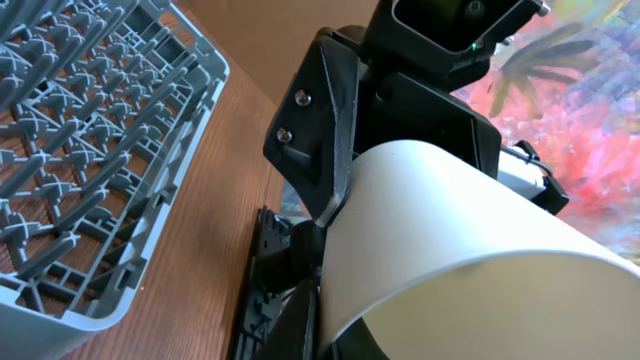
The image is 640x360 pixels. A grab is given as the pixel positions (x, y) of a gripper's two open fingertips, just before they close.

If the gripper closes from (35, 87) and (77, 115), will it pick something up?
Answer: No

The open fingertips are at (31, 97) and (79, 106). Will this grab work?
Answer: No

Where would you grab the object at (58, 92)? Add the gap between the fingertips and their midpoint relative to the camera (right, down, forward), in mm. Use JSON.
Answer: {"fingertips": [[44, 112], [68, 92]], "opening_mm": 47, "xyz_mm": [-305, -92, 372]}

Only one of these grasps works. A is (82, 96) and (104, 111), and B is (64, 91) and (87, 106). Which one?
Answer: A

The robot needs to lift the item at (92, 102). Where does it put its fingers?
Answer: [[79, 94], [107, 114]]

